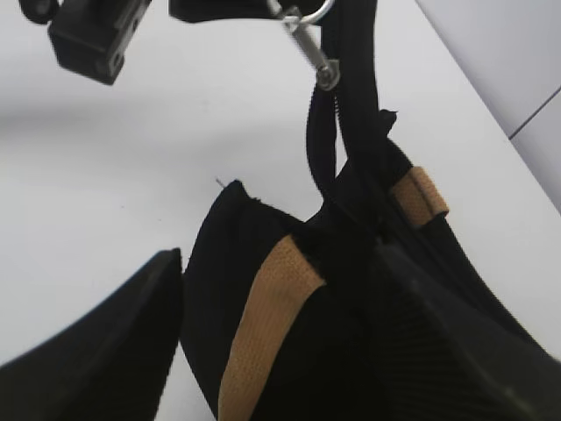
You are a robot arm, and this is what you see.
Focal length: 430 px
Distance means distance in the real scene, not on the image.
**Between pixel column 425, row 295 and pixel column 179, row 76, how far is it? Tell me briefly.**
Somewhere around 0.422m.

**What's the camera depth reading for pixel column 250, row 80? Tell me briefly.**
Approximately 0.467m.

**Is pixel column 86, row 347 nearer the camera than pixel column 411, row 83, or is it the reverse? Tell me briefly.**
pixel column 86, row 347

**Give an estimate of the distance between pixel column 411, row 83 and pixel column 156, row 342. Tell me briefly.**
Around 0.456m, point to point.

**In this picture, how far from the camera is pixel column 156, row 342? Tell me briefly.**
I'd estimate 0.098m.

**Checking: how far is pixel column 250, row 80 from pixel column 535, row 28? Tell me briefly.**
~0.313m

